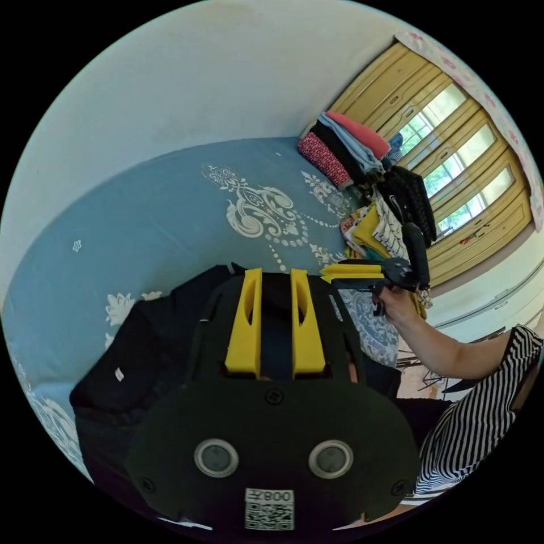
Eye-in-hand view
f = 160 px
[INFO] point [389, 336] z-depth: 508 millimetres
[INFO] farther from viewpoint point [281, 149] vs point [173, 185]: point [281, 149]
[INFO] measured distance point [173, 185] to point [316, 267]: 463 millimetres
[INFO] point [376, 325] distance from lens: 488 millimetres
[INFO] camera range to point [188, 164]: 385 millimetres
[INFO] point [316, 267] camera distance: 447 millimetres
